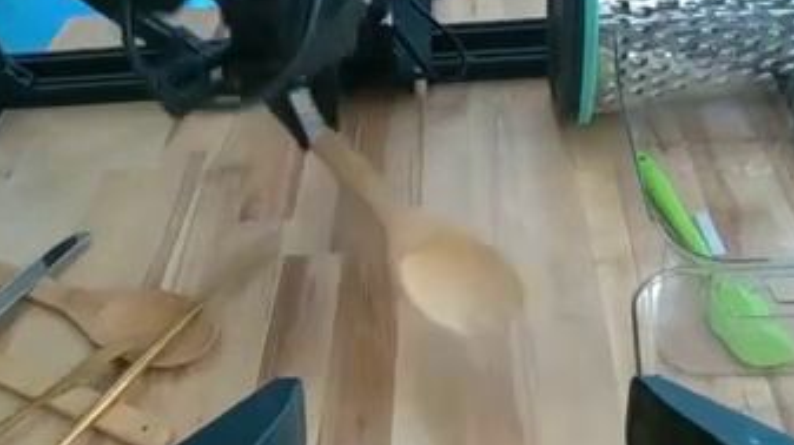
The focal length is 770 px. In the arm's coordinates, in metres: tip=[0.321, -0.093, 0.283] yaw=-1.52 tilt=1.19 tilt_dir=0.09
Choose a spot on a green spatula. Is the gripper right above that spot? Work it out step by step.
Green spatula: at (738, 311)
Where the gripper would land: below the image
Error right in the image ≈ 0.177 m
Error up in the image ≈ 0.274 m
Image right, in the arm's axes = (cos(yaw), sin(yaw)) = (cos(-1.52), sin(-1.52)) = (0.051, -0.999)
Image up, in the arm's axes = (-sin(yaw), cos(yaw)) = (0.999, 0.051)
Move = error right × image right + error up × image up = 0.177 × (0.051, -0.999) + 0.274 × (0.999, 0.051) = (0.283, -0.163) m
Goal = tip + move = (0.321, -0.093) + (0.283, -0.163) = (0.604, -0.256) m
Length of the move = √(0.283² + (-0.163)²) = 0.327 m
Lined up (within 0.02 m)? 0.327 ≥ 0.02, so no
